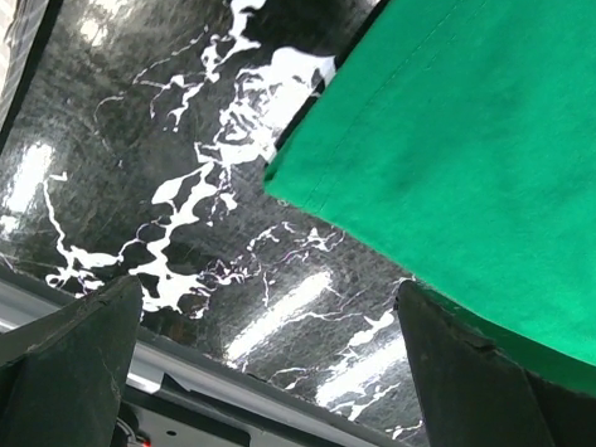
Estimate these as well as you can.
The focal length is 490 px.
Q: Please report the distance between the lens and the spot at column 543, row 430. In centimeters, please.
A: In camera coordinates, the spot at column 543, row 430 has a depth of 7 centimeters.
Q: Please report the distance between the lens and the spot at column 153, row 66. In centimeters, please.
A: In camera coordinates, the spot at column 153, row 66 has a depth of 15 centimeters.
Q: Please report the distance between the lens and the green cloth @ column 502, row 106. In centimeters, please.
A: In camera coordinates, the green cloth @ column 502, row 106 has a depth of 15 centimeters.
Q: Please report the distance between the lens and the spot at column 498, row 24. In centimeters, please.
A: In camera coordinates, the spot at column 498, row 24 has a depth of 14 centimeters.
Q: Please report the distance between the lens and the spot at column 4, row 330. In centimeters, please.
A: In camera coordinates, the spot at column 4, row 330 has a depth of 24 centimeters.
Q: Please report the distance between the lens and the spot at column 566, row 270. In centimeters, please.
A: In camera coordinates, the spot at column 566, row 270 has a depth of 20 centimeters.
